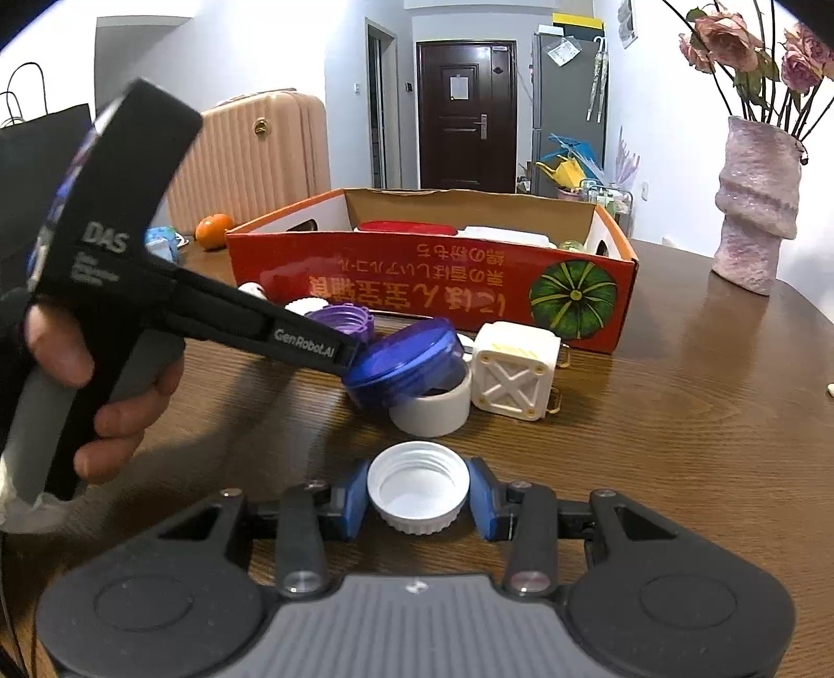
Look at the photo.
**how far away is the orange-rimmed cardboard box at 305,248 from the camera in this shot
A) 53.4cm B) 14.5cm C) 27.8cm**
C) 27.8cm

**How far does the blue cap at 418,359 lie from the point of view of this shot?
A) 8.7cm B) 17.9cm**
B) 17.9cm

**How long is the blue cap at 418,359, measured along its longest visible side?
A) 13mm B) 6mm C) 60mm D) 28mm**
C) 60mm

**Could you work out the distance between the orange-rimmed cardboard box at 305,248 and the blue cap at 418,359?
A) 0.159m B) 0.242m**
A) 0.159m

